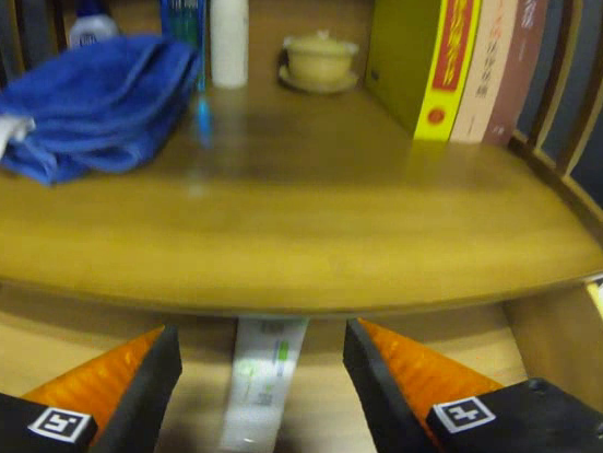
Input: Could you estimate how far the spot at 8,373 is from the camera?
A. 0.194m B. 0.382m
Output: A
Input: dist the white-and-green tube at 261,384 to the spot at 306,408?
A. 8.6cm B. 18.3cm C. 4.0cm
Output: C
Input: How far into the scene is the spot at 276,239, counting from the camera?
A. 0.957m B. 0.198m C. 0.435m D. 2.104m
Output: B
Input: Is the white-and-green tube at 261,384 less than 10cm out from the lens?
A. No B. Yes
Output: A
